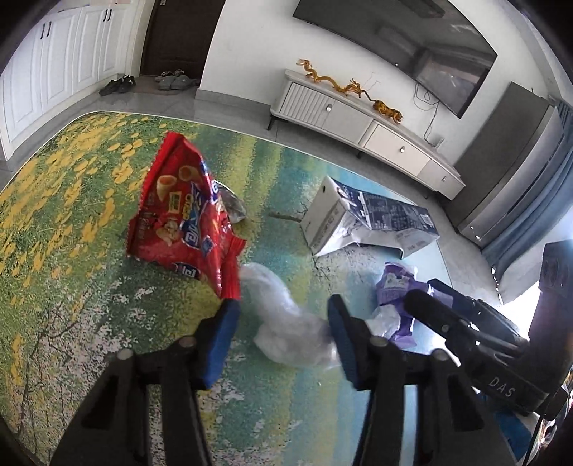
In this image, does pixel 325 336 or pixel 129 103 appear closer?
pixel 325 336

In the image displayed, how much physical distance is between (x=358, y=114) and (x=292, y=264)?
1.389 m

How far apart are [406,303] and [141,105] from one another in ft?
5.790

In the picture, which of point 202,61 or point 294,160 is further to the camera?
point 202,61

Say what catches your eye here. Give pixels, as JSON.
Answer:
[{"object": "crumpled clear plastic bag", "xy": [287, 323]}]

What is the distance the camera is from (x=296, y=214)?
0.195 metres

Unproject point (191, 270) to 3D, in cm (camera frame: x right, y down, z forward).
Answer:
(-5.5, 1.7, 12.3)

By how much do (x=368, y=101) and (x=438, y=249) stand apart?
4.932 feet

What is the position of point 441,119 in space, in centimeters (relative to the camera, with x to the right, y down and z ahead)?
(137.0, -105.7, 131.5)

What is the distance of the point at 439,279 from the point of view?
0.726ft

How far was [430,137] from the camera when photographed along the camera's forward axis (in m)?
1.471

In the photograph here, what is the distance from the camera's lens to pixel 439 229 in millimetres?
1435

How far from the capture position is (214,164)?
0.654 feet

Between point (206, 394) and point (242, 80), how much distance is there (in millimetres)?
1718

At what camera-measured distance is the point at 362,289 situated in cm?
17.0

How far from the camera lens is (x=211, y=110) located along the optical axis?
4.137ft

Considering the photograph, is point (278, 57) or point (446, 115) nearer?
point (278, 57)

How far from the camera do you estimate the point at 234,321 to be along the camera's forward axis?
0.103 m
